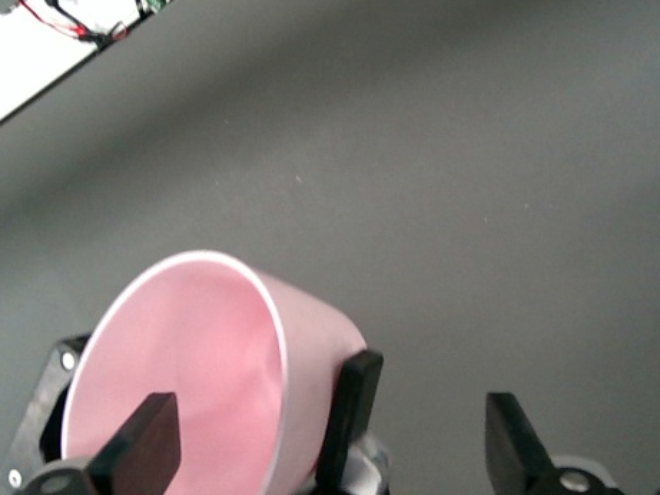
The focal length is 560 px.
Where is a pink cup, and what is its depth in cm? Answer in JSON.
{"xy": [249, 352], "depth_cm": 20.0}
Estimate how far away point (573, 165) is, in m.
0.538
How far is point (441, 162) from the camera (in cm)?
57.5
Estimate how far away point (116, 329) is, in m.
0.167
